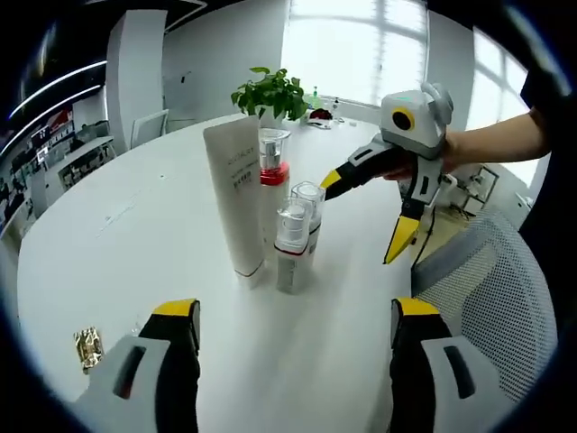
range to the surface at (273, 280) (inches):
9.4
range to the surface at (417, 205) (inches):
6.3
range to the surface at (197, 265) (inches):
9.5
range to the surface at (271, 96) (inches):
29.2
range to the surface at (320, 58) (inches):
68.1
